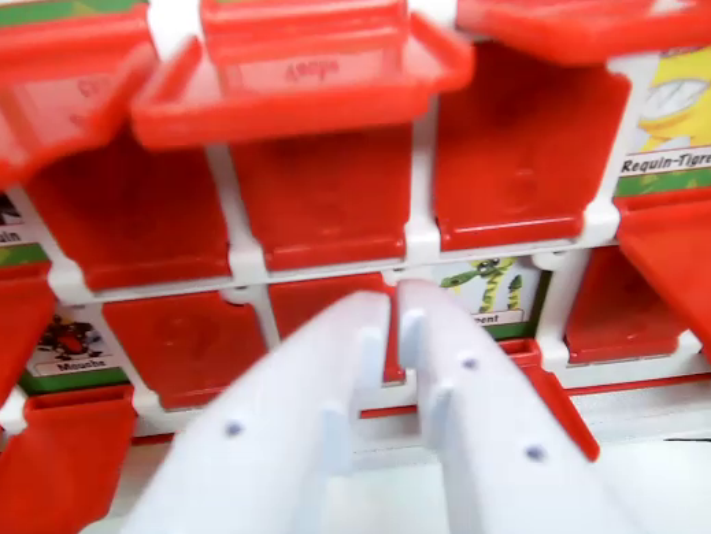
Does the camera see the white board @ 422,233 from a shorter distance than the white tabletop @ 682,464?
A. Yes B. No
A. Yes
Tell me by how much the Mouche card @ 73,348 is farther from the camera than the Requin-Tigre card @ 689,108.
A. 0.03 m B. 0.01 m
A. 0.03 m
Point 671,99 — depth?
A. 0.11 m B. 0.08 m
B. 0.08 m
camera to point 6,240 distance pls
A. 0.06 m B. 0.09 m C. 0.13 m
B. 0.09 m
